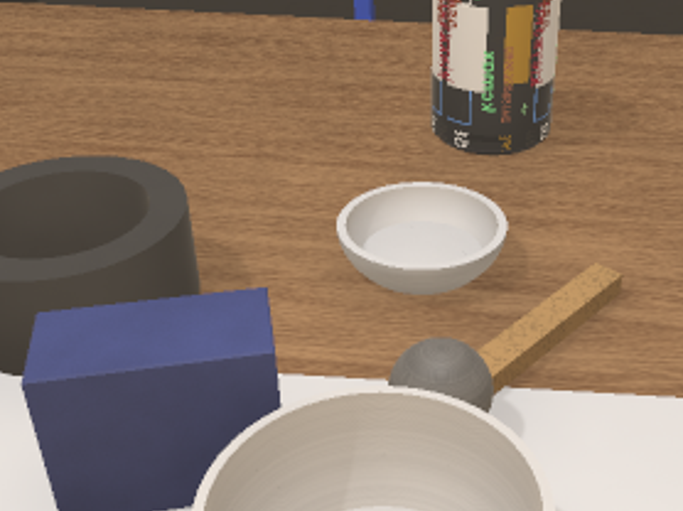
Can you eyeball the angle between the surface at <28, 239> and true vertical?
0 deg
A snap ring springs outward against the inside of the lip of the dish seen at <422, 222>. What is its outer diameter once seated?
74 millimetres
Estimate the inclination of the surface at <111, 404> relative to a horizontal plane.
90 deg
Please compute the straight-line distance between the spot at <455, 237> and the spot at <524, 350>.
103 millimetres
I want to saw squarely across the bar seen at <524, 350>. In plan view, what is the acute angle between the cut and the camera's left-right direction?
47 deg
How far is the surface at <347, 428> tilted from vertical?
4 deg
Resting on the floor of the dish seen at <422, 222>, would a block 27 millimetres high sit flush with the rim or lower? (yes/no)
No
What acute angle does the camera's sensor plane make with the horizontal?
57 deg
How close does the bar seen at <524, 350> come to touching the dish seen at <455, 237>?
34 millimetres
